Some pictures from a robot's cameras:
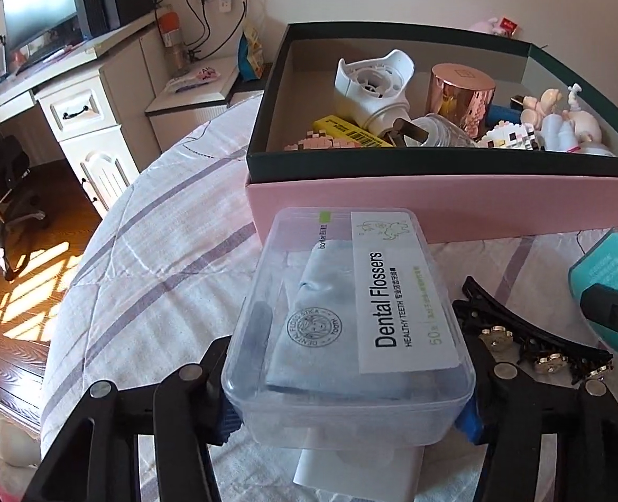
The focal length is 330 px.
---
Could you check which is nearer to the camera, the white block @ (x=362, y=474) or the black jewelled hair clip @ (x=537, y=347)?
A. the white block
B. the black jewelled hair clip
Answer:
A
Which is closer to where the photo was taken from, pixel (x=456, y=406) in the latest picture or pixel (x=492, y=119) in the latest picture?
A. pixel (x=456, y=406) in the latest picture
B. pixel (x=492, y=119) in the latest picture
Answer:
A
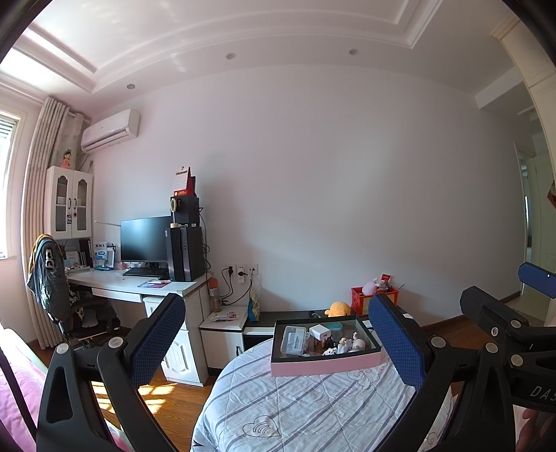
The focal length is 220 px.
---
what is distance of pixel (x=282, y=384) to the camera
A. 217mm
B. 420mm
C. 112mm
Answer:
B
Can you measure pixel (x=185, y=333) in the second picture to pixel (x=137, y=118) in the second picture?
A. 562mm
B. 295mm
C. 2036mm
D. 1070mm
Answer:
C
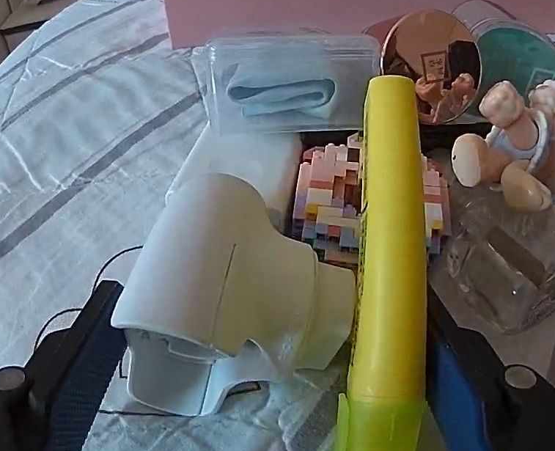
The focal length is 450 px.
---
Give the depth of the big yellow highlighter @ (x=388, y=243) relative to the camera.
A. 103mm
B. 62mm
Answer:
A
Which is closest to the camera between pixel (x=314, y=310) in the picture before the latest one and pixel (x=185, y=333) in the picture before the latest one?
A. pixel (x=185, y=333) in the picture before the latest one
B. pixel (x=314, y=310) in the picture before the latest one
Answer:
A
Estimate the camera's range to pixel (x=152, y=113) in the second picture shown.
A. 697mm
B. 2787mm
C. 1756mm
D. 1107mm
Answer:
C
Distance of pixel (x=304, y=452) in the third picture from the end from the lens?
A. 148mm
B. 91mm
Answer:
B
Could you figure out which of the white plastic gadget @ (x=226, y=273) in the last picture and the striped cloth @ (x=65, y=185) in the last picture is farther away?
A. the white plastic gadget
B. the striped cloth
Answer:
B
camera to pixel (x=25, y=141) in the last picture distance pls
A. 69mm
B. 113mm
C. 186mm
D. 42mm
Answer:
C
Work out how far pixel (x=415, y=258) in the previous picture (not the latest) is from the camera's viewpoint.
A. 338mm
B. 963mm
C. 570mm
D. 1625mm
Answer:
D
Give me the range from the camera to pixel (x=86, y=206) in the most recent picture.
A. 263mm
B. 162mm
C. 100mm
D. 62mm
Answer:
B
